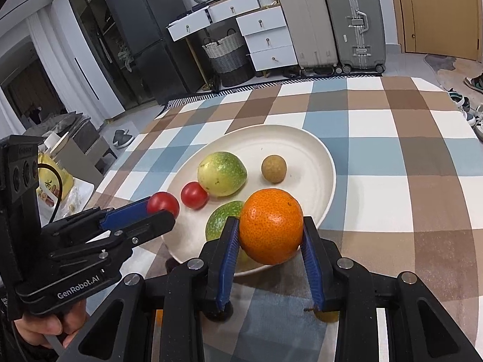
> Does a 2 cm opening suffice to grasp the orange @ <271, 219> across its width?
No.
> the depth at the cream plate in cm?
About 22.7 cm.
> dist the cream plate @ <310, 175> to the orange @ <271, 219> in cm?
About 13.5 cm.
